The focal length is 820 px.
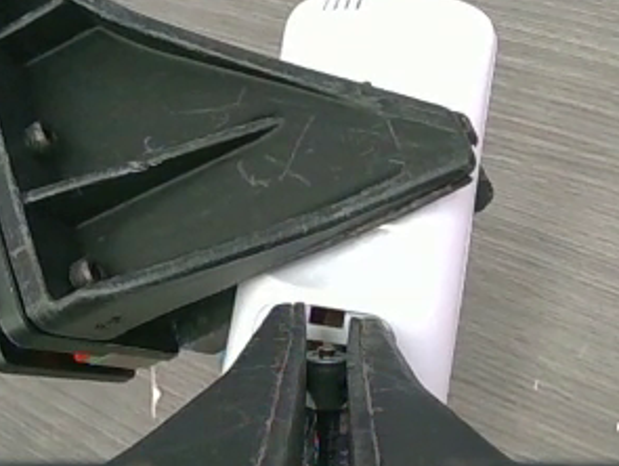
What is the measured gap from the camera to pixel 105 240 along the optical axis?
15.7 centimetres

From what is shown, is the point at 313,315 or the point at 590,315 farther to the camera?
the point at 590,315

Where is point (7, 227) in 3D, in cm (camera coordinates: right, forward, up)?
(-5.3, 14.6, 0.1)

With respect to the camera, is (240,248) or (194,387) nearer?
(240,248)

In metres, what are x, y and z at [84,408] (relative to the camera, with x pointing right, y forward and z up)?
(-0.103, 0.381, -0.081)

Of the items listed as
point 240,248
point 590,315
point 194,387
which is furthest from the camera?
point 194,387

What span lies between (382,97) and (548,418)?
20.8cm

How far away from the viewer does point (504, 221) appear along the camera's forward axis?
35.2 cm

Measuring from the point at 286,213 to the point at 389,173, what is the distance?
0.065 feet

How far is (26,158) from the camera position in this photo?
0.506ft

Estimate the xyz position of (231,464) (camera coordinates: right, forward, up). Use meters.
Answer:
(-0.008, 0.081, -0.023)

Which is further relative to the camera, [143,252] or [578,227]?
[578,227]

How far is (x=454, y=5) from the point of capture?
165mm

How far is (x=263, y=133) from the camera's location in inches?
6.05

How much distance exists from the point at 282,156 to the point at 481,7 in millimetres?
279

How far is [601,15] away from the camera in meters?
0.376

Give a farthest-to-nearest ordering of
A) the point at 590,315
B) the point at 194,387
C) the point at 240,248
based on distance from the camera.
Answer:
1. the point at 194,387
2. the point at 590,315
3. the point at 240,248

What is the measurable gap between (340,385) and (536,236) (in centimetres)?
23.2

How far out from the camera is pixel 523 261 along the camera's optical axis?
0.342 meters

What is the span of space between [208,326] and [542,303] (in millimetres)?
191

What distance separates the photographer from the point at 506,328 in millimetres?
334

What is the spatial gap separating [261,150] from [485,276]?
212 millimetres

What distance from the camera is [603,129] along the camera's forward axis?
35.4 cm
